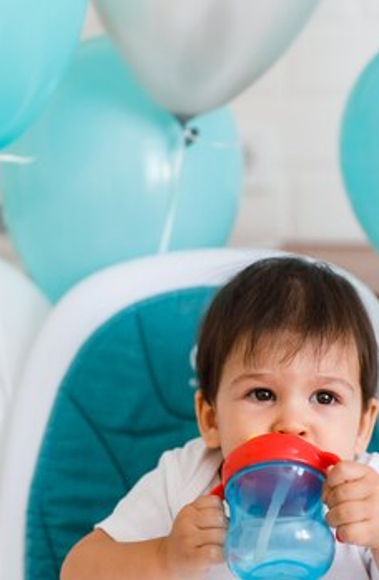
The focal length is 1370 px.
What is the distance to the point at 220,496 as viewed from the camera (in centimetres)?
103

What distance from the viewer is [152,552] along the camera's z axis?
1.09 metres

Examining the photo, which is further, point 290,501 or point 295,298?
point 295,298

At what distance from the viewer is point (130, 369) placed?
1365 millimetres

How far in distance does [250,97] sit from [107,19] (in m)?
2.05

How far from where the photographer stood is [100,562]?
1122 millimetres

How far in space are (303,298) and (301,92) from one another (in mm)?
2394

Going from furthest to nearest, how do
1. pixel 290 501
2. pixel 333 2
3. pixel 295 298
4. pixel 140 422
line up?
1. pixel 333 2
2. pixel 140 422
3. pixel 295 298
4. pixel 290 501

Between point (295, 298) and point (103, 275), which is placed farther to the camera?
point (103, 275)

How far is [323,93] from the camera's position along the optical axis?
3472 millimetres

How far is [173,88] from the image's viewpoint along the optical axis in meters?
1.47

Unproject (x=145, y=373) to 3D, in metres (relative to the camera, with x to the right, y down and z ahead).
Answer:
(-0.04, 0.08, 1.37)

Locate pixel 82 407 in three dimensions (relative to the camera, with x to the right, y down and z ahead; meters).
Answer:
(-0.11, 0.12, 1.35)

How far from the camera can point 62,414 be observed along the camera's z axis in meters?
1.34

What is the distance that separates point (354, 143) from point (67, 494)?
51cm

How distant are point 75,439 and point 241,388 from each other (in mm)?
283

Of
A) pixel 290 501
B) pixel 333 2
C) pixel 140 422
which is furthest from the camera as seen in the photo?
pixel 333 2

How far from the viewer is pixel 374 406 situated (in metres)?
1.17

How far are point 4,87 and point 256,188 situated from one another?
223 cm

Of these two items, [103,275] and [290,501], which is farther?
[103,275]

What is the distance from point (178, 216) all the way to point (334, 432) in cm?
52

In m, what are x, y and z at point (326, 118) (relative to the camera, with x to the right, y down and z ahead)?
(0.35, -0.44, 3.47)

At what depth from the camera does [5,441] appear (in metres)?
1.40
